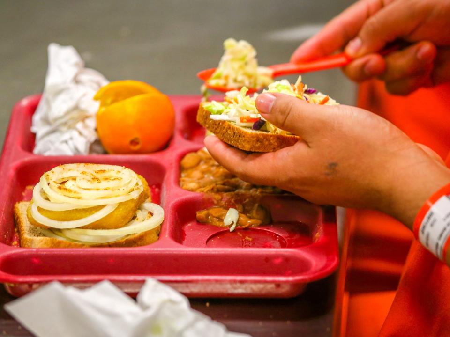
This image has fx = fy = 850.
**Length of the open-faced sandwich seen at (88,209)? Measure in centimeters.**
10.4cm

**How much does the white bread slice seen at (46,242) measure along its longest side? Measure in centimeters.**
10.0cm

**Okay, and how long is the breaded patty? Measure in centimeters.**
8.6cm

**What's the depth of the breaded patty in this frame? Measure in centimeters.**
59.9cm

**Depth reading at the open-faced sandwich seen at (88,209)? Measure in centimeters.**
59.6cm

